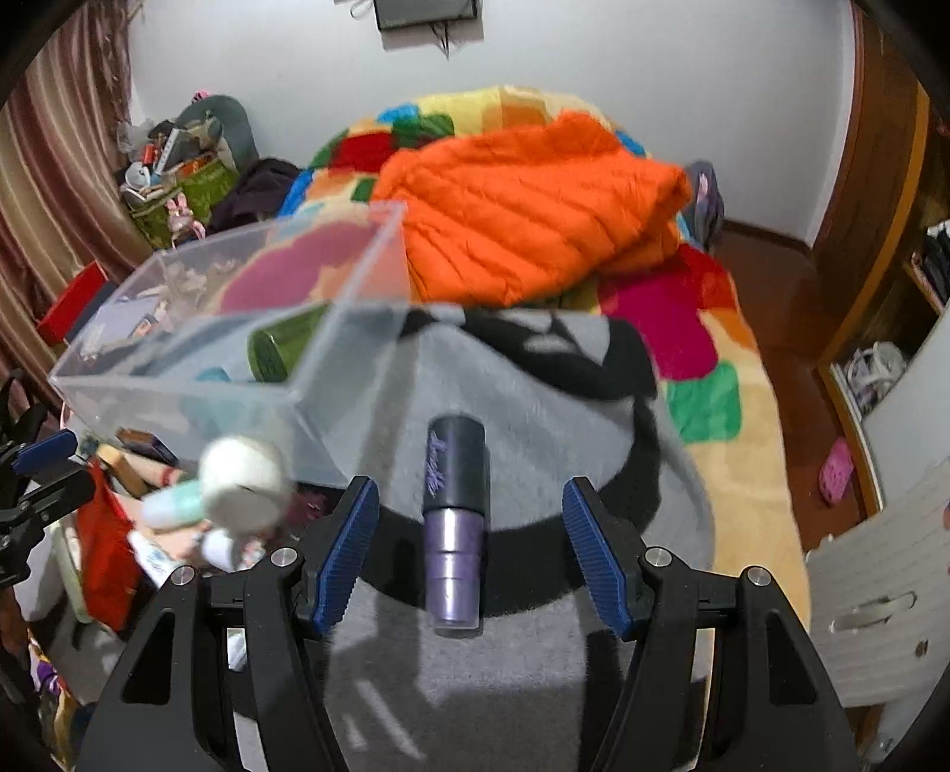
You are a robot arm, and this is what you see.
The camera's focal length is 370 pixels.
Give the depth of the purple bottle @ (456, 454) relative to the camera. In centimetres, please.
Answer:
roughly 15 centimetres
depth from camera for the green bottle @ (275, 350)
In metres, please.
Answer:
roughly 0.15 metres
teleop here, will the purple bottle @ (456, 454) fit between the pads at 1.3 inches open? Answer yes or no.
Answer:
yes
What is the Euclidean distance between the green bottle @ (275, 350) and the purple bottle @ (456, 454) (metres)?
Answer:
roughly 0.10 metres
